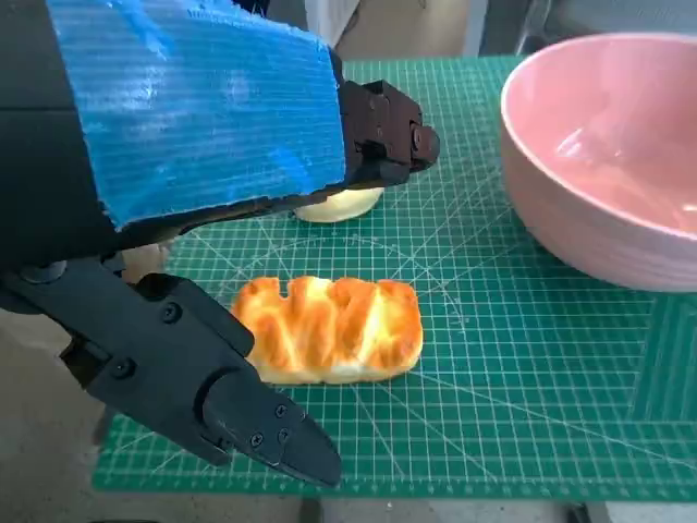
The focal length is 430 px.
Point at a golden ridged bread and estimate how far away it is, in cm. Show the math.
Position in the image: (329, 327)
Opposite edges: (326, 278), (328, 384)
Apparent size = √((328 − 326)² + (384 − 278)²) = 106 px
Physical size ≈ 6.0 cm
Distance from the camera = focal length × physical size / apparent size = 430 × 6.0 / 106 = 24.3 cm
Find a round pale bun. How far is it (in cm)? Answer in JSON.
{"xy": [338, 204], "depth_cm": 31.1}
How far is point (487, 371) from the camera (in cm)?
25.5
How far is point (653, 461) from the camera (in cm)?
22.0
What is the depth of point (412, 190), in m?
0.351
